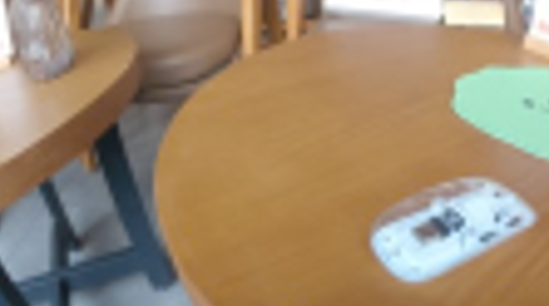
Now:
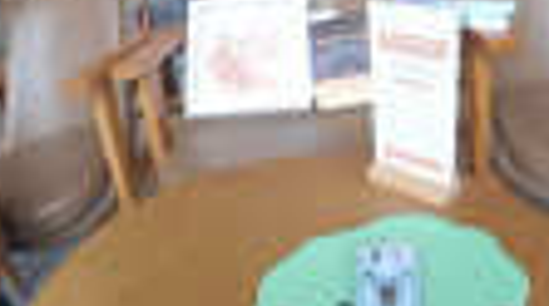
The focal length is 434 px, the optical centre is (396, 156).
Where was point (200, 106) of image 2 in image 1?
[336, 1]
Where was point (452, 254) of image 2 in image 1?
out of view
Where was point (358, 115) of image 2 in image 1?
[480, 32]
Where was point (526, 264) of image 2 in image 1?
out of view
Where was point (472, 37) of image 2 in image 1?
out of view
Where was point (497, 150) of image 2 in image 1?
out of view
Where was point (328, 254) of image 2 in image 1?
[504, 76]
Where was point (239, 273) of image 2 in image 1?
[433, 76]
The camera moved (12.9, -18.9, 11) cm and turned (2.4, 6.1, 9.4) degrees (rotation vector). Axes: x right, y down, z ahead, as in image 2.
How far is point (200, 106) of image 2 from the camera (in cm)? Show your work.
In image 1: (336, 1)
Lens distortion: too large to triangulate
Depth by eye ~ 91.2 cm
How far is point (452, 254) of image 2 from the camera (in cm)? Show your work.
In image 1: out of view, so can't triangulate
Depth by eye ~ 41.8 cm
